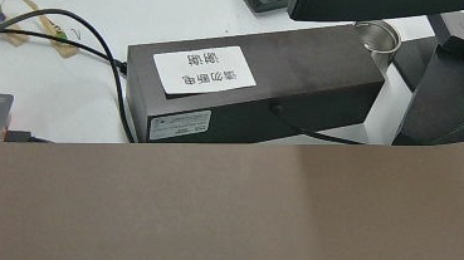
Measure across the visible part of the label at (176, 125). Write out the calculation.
Physical size ≈ 5.0 cm
Endpoints: (149, 130), (209, 120)
Size in pixels = sqrt((209 - 149)^2 + (130 - 120)^2) = 61 px
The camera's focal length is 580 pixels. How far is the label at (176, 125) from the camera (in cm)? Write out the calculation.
Distance from the camera = focal length * physical size / size in pixels = 580 * 5.0 / 61 = 47.5 cm
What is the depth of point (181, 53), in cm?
51.6
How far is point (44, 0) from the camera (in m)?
0.604
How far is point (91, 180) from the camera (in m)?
0.377
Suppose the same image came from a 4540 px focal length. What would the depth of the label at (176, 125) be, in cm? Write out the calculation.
Distance from the camera = focal length * physical size / size in pixels = 4540 * 5.0 / 61 = 372.1 cm
